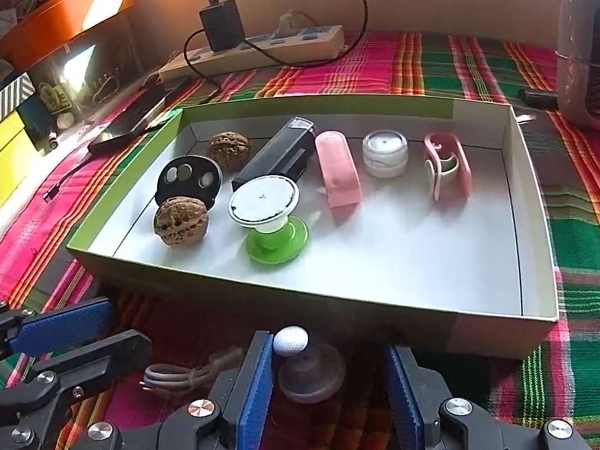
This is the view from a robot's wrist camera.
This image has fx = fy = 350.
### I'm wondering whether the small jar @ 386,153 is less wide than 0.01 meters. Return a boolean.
False

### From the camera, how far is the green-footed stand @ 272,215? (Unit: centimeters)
The green-footed stand @ 272,215 sits about 15.0 centimeters away.

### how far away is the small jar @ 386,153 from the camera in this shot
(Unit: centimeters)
It's about 18.8 centimeters away.

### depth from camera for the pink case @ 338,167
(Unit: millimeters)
Around 179 millimeters.

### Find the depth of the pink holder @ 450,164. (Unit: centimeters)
The pink holder @ 450,164 sits about 18.4 centimeters away.

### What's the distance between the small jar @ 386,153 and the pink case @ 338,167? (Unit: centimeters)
Just about 3.1 centimeters.

